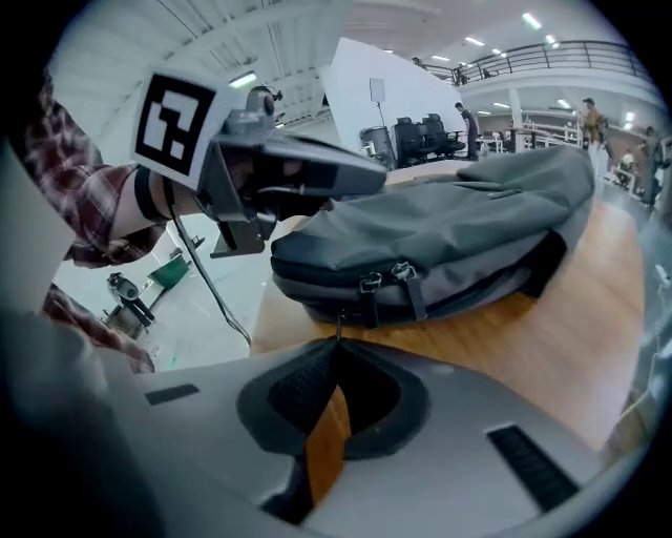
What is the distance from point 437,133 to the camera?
7.655 ft

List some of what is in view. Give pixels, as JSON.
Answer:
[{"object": "backpack", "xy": [452, 226]}]

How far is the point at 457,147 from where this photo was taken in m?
2.329

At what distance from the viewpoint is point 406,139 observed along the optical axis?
2.600 meters

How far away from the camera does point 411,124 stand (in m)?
2.447

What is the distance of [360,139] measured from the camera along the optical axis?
2798mm
